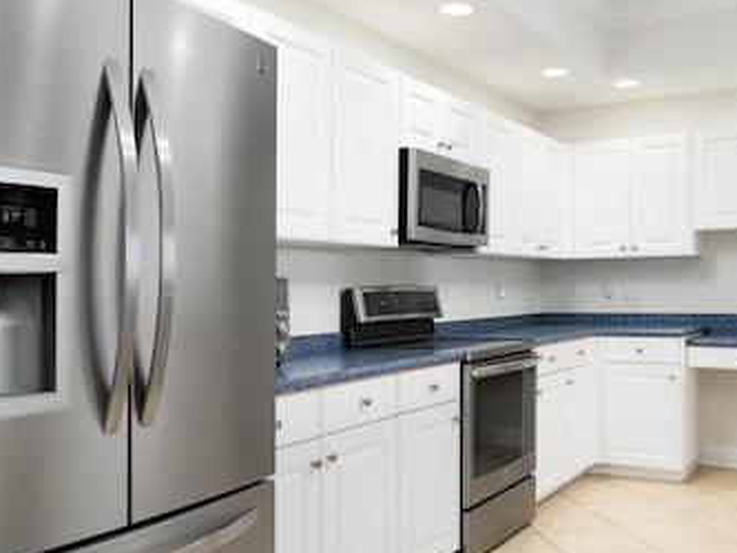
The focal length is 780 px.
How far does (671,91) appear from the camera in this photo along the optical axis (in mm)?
4847

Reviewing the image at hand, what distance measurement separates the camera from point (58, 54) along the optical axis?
56.4 inches

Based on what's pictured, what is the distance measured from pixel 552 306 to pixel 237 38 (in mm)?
4020

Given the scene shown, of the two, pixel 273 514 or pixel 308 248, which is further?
pixel 308 248

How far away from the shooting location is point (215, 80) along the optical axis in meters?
1.74

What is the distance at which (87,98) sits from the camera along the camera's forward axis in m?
1.48

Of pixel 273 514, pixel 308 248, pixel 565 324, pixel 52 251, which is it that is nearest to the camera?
pixel 52 251

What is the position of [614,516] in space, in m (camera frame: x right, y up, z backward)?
(1.22, -1.20, -3.76)

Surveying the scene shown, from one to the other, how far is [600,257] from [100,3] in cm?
398

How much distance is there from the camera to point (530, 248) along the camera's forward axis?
14.7ft

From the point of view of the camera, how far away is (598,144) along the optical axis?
16.0 feet

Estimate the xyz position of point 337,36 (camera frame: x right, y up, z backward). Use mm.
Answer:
(-128, 1068, -3579)

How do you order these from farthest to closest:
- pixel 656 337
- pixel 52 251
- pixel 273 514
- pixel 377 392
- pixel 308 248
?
pixel 656 337
pixel 308 248
pixel 377 392
pixel 273 514
pixel 52 251

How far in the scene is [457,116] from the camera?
12.3 feet

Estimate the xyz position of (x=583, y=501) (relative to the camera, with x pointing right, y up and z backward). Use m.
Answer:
(1.15, -1.20, -4.05)

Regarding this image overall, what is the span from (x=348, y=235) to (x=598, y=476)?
8.28 feet

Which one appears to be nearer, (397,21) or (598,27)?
(397,21)

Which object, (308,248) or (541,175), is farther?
(541,175)

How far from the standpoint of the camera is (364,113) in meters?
3.10

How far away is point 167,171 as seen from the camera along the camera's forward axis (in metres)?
1.56

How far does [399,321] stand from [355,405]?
1189 millimetres

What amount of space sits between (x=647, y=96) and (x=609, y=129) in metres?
0.35

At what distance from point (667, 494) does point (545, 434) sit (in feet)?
2.90
